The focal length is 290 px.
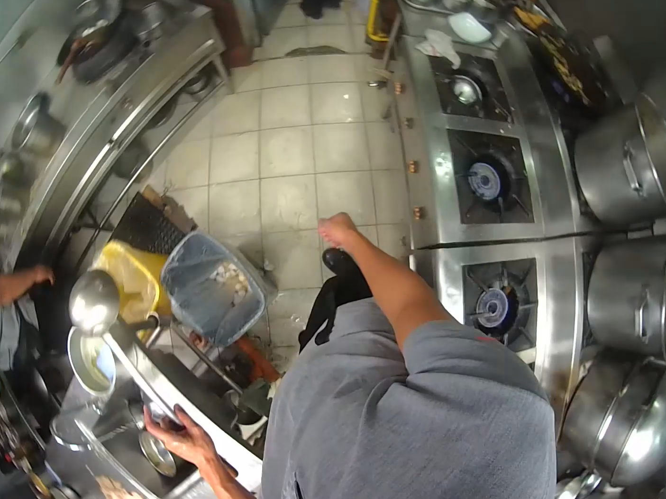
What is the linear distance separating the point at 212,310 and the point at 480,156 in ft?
3.76

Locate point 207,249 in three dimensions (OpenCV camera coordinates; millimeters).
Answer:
(-528, -1, 1149)

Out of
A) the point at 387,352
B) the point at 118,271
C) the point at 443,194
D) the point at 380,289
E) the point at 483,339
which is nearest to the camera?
the point at 483,339

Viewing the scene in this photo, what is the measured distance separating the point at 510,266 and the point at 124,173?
1.95 meters

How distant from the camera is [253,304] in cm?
106.1

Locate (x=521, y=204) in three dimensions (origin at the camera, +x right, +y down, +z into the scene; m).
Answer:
(0.621, -0.146, 0.808)

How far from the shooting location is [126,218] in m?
1.48

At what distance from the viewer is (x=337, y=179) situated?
1.54 meters

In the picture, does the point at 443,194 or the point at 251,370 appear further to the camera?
the point at 251,370

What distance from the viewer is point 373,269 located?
540 millimetres

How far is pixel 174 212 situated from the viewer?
1511mm

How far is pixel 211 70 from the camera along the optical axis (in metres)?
1.40

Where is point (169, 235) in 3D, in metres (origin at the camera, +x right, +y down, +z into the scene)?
(-0.953, -0.083, 1.509)

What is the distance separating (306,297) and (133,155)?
132.9 cm

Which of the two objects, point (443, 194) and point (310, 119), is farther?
point (310, 119)

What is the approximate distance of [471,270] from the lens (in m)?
0.78

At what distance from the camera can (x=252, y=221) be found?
1524mm

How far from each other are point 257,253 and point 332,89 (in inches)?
42.67

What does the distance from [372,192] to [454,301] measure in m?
0.91

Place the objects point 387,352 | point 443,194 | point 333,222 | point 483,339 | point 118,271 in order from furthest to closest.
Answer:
point 118,271 > point 443,194 > point 333,222 > point 387,352 > point 483,339

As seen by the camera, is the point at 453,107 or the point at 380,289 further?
the point at 453,107

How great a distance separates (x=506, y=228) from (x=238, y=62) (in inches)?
68.94

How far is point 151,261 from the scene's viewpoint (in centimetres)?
147.8
